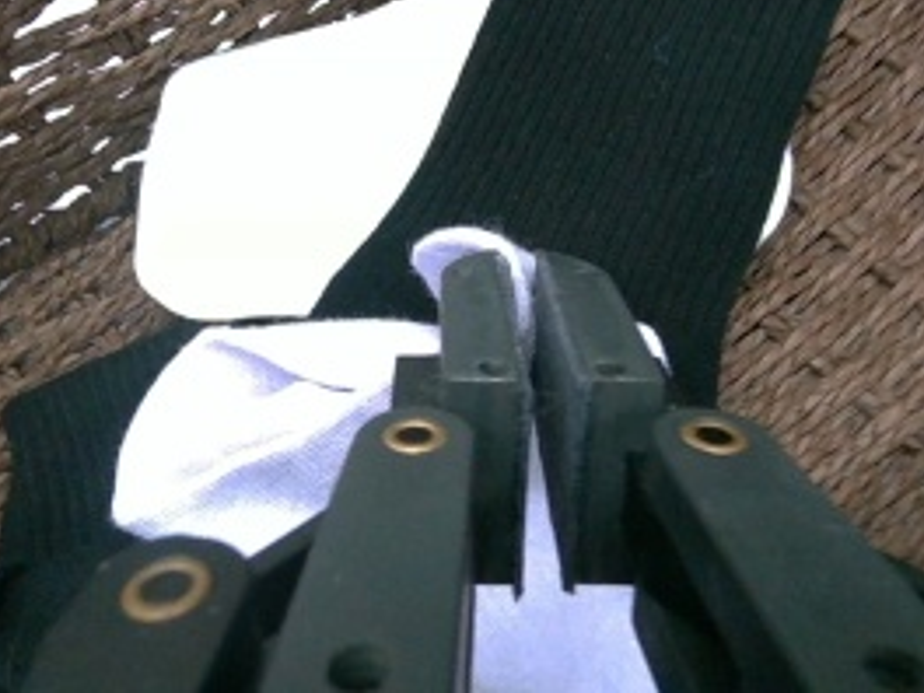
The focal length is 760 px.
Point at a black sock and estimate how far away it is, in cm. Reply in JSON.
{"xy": [614, 127], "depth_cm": 15.8}
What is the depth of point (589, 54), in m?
0.162
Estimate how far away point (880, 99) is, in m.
0.186
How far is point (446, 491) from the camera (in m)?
0.064
